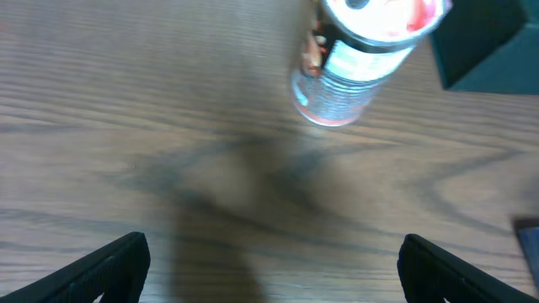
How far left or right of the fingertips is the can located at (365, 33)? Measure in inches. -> Right: 1.9 inches.
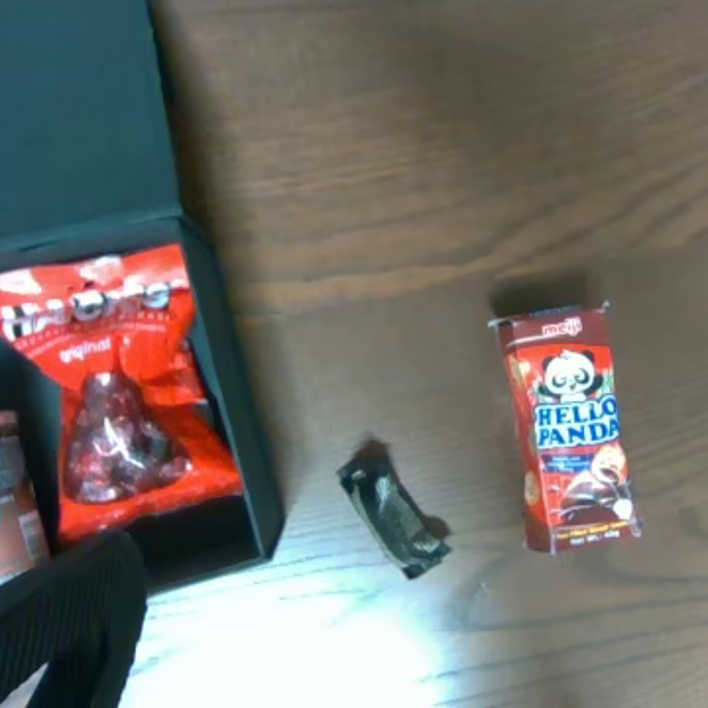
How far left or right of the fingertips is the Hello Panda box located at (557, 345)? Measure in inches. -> Right: 2.4 inches.
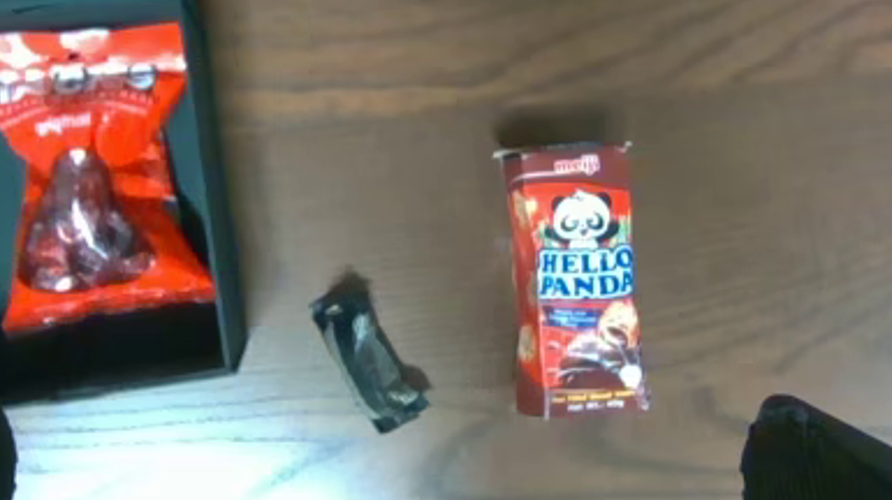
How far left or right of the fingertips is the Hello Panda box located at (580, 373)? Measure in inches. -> Right: 4.1 inches.
